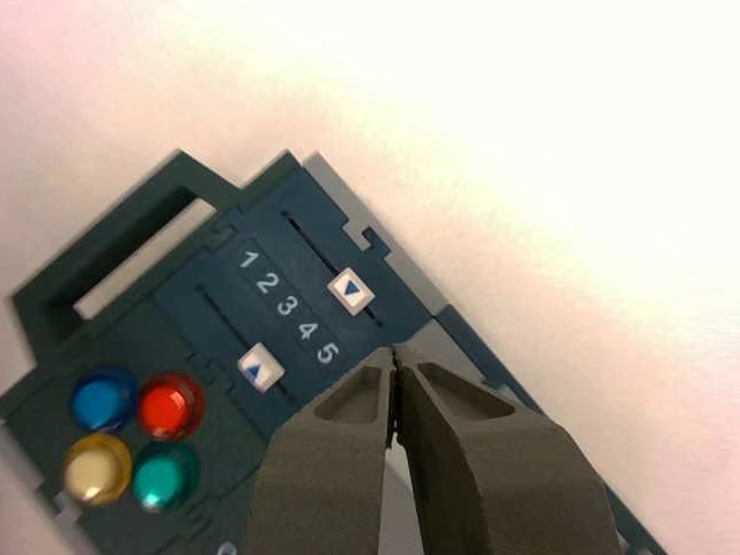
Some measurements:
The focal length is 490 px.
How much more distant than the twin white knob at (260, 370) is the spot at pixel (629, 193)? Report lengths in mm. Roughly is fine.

104

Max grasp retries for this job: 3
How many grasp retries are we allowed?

We're allowed up to 3 grasp retries.

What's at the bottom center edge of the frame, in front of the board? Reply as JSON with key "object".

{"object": "gripper fingers"}

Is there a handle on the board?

Yes, there is.

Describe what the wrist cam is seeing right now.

A dark gripper hangs over a dark blue and green board with a carry handle, two white sliders beside the numbers 1 to 5, and a cluster of colored round buttons, all on a pale surface.

